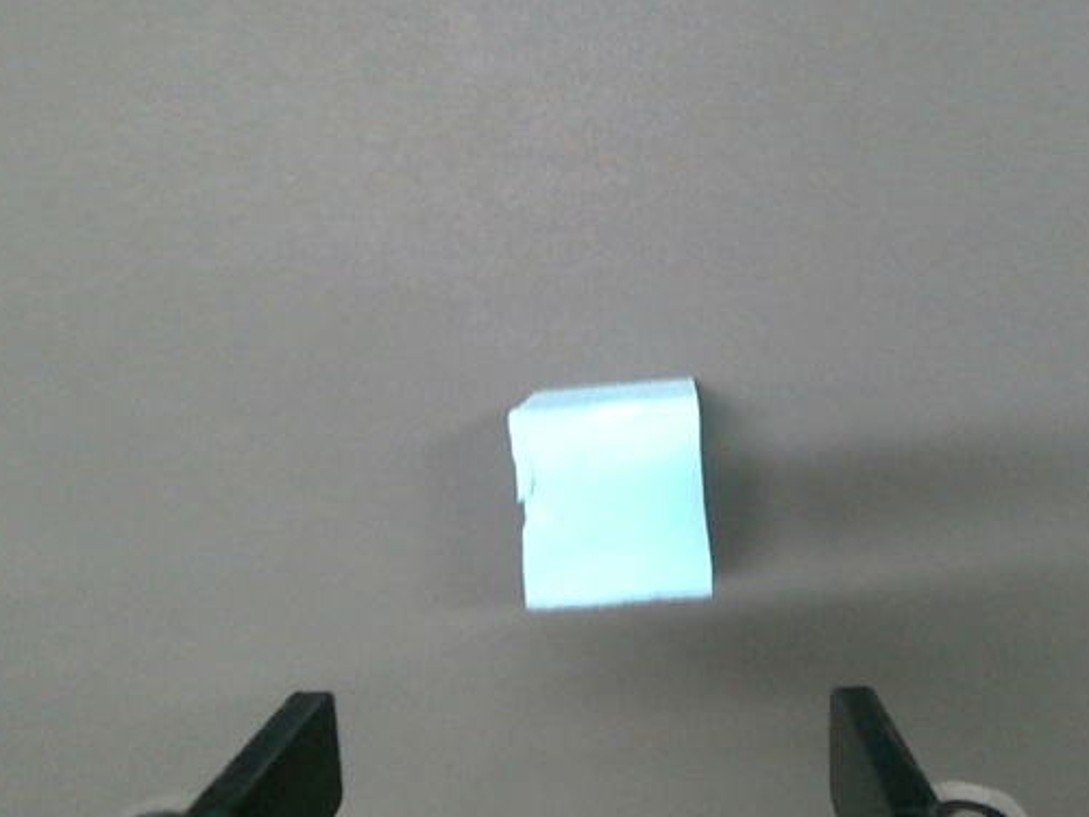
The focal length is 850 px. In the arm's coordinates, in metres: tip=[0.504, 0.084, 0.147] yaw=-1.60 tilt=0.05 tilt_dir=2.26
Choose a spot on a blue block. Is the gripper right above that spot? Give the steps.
Blue block: pixel (606, 458)
Spot straight below the gripper: (617, 600)
Error right in the image ≈ -0.002 m
Error up in the image ≈ 0.042 m
Image right, in the arm's axes = (cos(yaw), sin(yaw)) = (cos(-1.60), sin(-1.60)) = (-0.029, -1.000)
Image up, in the arm's axes = (-sin(yaw), cos(yaw)) = (1.000, -0.029)
Move = error right · image right + error up · image up = -0.002 · (-0.029, -1.000) + 0.042 · (1.000, -0.029) = (0.042, 0.001) m
New position = tip + move = (0.504, 0.084) + (0.042, 0.001) = (0.546, 0.085) m
Distance to move = √(0.042² + 0.001²) = 0.042 m
Lined up (within 0.02 m)? 0.042 ≥ 0.02, so no
